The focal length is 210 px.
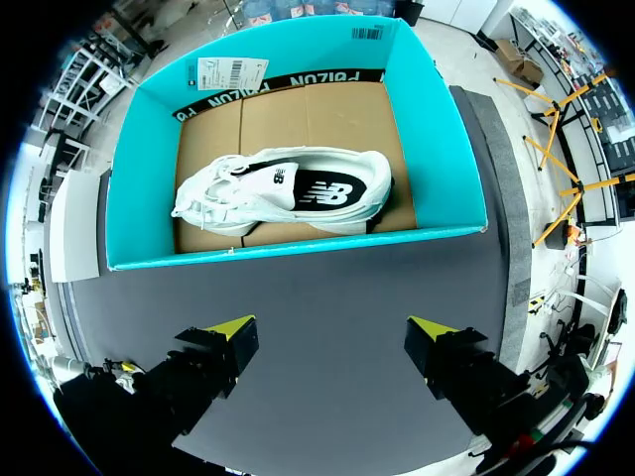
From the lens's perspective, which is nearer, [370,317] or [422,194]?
[422,194]

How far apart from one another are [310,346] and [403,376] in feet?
0.553

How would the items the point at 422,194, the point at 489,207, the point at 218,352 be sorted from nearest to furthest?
the point at 218,352 → the point at 422,194 → the point at 489,207

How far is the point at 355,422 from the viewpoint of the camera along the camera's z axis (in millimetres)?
288

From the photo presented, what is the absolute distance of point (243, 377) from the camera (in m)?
0.292

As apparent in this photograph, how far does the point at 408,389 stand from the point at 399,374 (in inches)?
1.79

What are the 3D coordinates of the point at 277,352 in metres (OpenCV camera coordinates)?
(-0.087, 0.172, 0.291)

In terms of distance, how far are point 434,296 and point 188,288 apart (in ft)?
1.334

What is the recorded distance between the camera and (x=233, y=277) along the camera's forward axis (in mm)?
292

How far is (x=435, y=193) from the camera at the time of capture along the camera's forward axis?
8.34 inches

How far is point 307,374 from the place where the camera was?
0.952 ft

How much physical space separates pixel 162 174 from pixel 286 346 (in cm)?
35.4

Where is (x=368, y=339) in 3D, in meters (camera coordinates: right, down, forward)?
(0.055, 0.144, 0.289)

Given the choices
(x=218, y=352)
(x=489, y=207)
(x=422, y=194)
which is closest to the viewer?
(x=218, y=352)

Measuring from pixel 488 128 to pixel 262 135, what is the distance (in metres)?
0.437

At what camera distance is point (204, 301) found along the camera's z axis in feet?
0.962

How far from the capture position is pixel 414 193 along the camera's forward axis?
271 mm

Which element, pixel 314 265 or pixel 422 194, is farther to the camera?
pixel 314 265

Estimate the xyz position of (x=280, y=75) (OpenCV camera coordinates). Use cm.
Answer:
(-8.3, -27.0, 24.6)

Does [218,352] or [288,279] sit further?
[288,279]

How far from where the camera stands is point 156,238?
23.7 centimetres

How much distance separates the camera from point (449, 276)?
287 mm

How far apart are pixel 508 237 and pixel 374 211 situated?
0.296 m
